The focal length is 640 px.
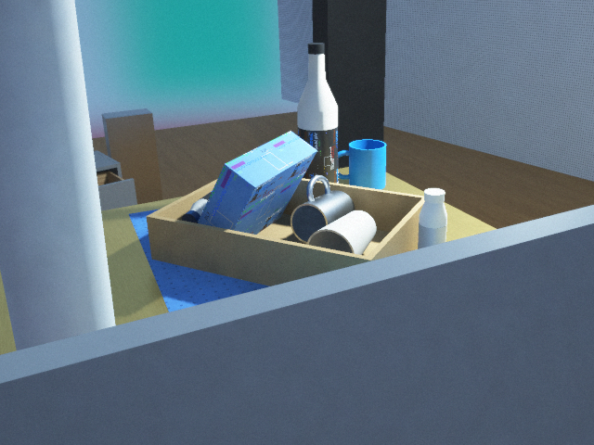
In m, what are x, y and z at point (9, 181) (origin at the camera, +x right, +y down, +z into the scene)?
(-0.177, -0.026, 0.405)

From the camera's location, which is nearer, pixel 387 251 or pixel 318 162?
pixel 387 251

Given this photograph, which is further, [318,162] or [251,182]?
[318,162]

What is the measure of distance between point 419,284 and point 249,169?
672 millimetres

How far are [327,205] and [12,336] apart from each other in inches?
19.30

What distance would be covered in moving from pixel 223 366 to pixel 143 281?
2.391 feet

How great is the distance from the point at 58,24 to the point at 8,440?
0.24m

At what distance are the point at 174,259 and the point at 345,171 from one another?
53.8 cm

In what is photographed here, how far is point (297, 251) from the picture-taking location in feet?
2.96

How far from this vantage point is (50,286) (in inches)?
17.16

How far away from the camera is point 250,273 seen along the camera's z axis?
0.96m

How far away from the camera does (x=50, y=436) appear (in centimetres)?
25.5

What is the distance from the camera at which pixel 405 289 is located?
0.31m

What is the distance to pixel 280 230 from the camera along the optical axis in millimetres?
1132

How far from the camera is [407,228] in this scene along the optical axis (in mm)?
977

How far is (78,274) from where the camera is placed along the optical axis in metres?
0.44

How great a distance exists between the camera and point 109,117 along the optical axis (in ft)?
9.34

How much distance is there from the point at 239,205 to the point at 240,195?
17 millimetres

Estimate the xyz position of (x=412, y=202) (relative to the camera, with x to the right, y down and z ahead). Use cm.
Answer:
(19.4, -3.3, 106.8)

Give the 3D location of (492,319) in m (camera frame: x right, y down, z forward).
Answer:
(0.106, 0.053, 0.345)
